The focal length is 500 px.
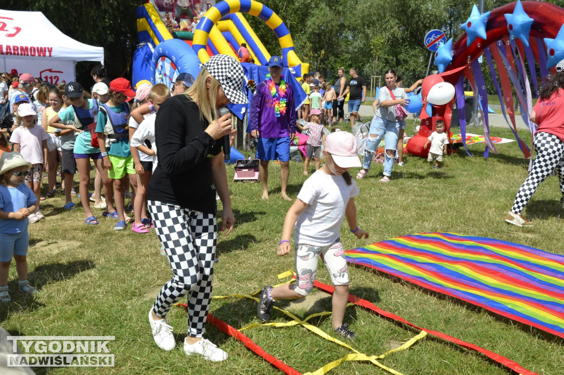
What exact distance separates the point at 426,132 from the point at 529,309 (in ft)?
26.4

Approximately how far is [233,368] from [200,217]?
103cm

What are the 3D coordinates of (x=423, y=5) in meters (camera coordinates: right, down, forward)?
(10.53, -13.61, 36.94)

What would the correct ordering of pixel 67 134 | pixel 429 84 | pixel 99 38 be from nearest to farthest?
pixel 67 134
pixel 429 84
pixel 99 38

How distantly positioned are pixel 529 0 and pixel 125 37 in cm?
1897

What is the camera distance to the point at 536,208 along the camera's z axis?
7.40 meters

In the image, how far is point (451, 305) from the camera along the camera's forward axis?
4195 mm

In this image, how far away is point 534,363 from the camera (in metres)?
3.36

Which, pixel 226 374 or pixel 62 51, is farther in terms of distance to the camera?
pixel 62 51

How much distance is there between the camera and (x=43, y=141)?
24.7 feet

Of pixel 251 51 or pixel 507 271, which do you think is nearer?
pixel 507 271

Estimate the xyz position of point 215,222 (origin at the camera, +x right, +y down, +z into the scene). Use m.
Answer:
(-0.45, 0.24, 3.35)

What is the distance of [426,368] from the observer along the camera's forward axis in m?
3.29

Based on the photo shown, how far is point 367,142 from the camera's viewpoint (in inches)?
364

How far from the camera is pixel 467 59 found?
11000 mm

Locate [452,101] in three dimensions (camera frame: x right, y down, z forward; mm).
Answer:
(3862, -1940, 11227)

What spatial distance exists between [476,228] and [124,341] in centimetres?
464

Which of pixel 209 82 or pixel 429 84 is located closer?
pixel 209 82

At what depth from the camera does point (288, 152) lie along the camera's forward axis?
25.8 ft

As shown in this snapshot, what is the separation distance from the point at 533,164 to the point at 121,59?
841 inches

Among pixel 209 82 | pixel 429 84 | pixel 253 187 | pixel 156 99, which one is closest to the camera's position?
pixel 209 82

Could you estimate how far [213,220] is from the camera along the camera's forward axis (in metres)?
3.31

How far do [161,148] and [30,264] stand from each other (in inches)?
127
